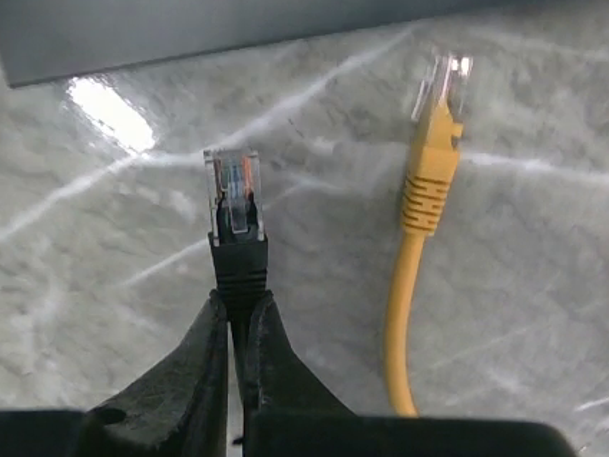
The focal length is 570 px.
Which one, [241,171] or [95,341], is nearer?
[241,171]

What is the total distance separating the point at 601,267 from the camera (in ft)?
0.531

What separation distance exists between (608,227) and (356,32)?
0.283 ft

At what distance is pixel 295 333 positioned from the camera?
16.4 centimetres

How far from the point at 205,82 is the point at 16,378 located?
10.8 cm

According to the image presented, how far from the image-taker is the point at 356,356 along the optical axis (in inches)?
6.62

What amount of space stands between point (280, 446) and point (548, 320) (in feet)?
0.501

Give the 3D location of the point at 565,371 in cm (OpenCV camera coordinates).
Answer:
(7.8, 4.3, 17.4)

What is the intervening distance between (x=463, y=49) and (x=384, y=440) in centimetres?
12.4

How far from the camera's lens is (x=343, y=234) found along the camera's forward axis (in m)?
0.155

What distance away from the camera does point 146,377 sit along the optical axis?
0.296 ft

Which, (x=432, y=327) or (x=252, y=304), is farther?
(x=432, y=327)

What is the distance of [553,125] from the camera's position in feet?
0.483

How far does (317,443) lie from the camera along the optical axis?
3.3 cm

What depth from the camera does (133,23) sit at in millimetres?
125

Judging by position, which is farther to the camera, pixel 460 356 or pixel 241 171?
pixel 460 356

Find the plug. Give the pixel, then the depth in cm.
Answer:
[235,202], 12.5 cm

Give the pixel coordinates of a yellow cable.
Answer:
[424, 188]

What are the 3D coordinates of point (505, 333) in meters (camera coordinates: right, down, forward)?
(0.058, 0.031, 0.168)
